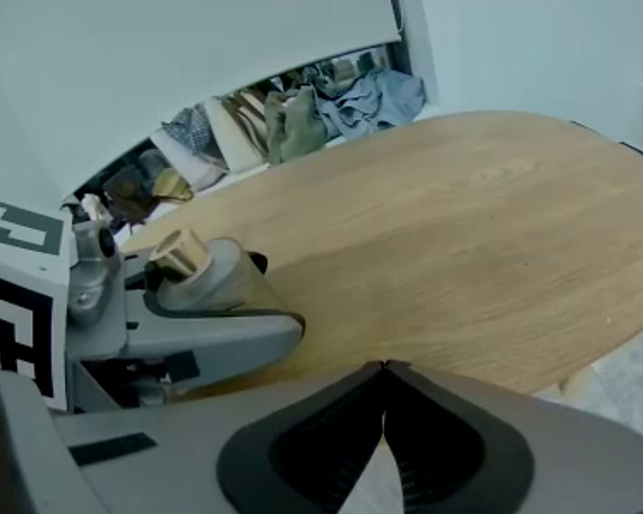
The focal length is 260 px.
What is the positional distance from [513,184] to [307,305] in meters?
0.233

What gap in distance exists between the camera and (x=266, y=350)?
0.487 ft

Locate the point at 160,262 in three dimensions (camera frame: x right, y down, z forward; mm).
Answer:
(-98, 5, 155)

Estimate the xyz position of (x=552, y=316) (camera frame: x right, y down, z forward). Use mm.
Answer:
(136, 41, 117)

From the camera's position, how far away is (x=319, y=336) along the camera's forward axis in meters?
0.184

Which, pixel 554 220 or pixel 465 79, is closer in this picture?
pixel 554 220

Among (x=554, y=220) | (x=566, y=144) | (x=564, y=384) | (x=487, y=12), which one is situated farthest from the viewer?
(x=487, y=12)

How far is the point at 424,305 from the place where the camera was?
0.165 m

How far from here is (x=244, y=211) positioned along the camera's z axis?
406 mm

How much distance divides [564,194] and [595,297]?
0.121 meters

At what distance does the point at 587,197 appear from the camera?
0.156 meters

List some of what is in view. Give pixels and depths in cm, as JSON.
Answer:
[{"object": "container", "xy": [191, 259], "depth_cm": 15.7}]

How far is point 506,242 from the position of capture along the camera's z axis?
0.551ft

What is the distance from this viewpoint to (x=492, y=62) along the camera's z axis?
1.753ft

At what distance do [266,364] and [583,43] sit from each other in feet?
3.964

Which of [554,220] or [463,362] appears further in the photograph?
[554,220]

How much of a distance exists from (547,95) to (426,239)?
0.924 metres

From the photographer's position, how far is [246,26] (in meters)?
0.682
